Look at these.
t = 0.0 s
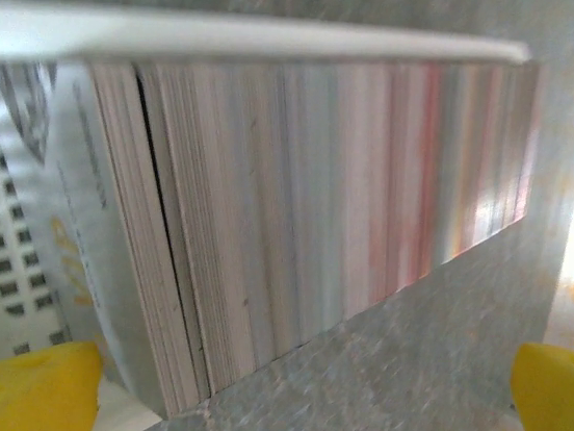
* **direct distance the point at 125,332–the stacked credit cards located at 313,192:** 5.9 cm
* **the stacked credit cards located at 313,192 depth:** 11.3 cm
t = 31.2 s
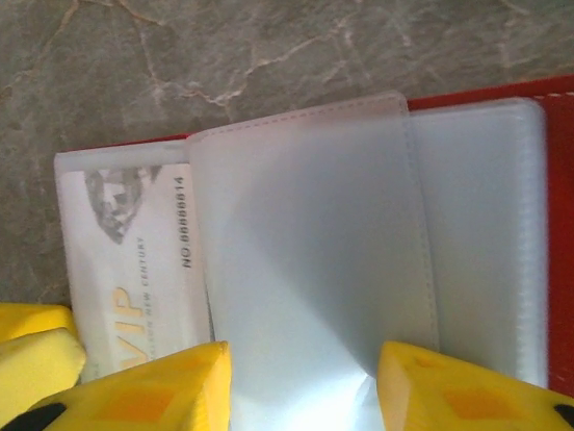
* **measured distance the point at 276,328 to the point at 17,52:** 15.3 cm
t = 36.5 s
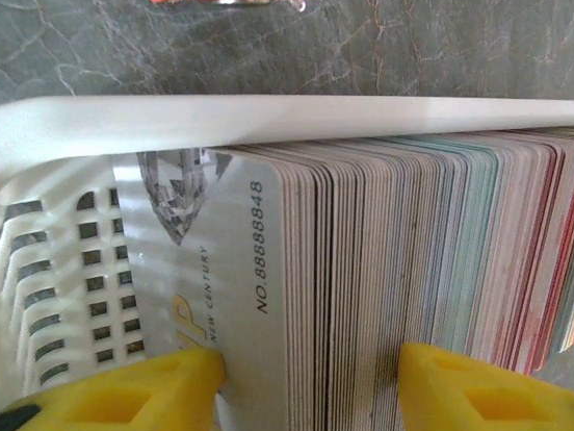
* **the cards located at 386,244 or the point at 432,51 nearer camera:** the cards located at 386,244
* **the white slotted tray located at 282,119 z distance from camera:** 7.9 cm
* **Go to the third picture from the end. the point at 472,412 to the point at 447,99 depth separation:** 30.3 cm
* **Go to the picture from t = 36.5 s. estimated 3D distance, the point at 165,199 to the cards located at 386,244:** 4.5 cm
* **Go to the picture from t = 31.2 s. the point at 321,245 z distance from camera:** 8.9 cm
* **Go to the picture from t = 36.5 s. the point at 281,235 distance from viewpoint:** 6.5 cm
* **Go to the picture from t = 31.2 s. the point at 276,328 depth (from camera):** 9.8 cm
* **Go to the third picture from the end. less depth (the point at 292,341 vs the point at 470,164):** the point at 292,341
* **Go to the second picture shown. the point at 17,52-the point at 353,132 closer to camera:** the point at 353,132
